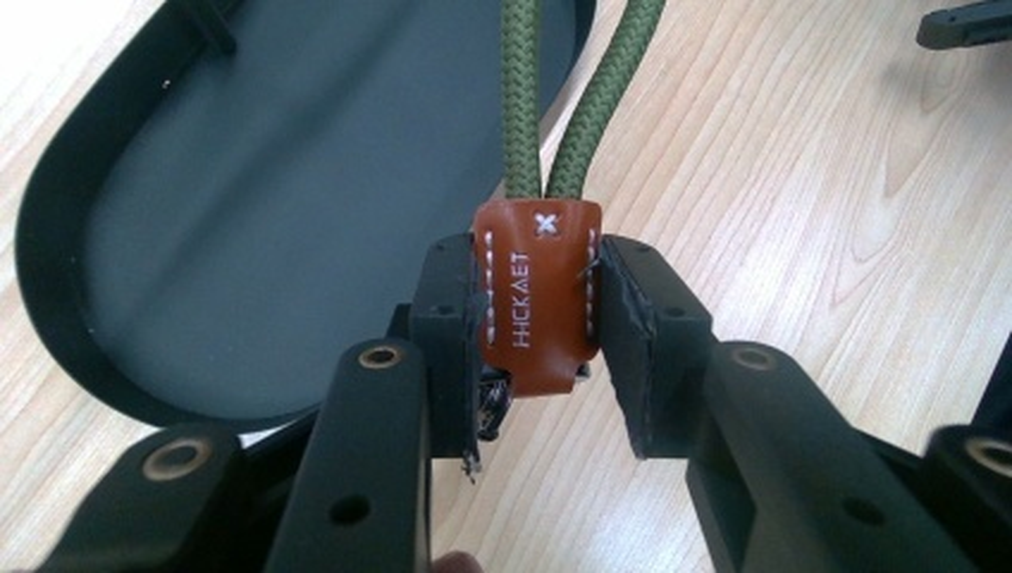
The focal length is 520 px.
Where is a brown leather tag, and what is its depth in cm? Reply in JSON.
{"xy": [535, 232], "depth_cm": 9.8}
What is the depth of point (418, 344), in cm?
7.9
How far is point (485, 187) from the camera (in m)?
0.25
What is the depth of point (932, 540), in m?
0.05
